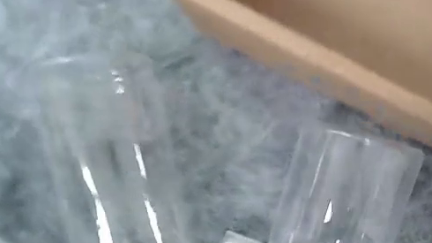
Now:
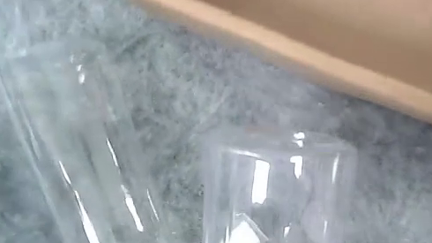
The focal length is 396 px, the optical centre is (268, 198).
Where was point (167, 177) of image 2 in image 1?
[198, 205]
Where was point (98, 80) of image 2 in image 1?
[138, 95]
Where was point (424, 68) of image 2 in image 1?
out of view
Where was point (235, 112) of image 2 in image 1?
[282, 146]
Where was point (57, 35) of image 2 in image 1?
[96, 46]
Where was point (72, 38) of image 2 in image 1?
[114, 48]
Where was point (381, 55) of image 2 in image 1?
out of view
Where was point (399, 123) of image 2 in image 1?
out of view
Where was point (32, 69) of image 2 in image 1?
[65, 75]
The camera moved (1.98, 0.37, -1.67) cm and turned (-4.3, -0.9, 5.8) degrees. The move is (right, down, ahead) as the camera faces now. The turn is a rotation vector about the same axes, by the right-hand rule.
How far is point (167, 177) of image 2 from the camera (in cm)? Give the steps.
Match in image 1: (198, 205)
Lens distortion: small
With the camera's turn undone = (198, 205) rotated by (4.3, 0.9, -5.8) degrees = (204, 182)
Disparity in x = 204 - 167 = 37 px
Pixels from centre = 204 - 268 = -64 px
Depth = (focal length * move right - pixels from centre * move ahead) / disparity = (396 * 1.98 - (-64) * (-1.67)) / 37 = (784.08 - 106.88) / 37 = 677.2 / 37 = 18.3 cm
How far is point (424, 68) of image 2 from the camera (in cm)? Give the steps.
Match in image 1: out of view, so can't triangulate
Estimated depth ~ 16.9 cm
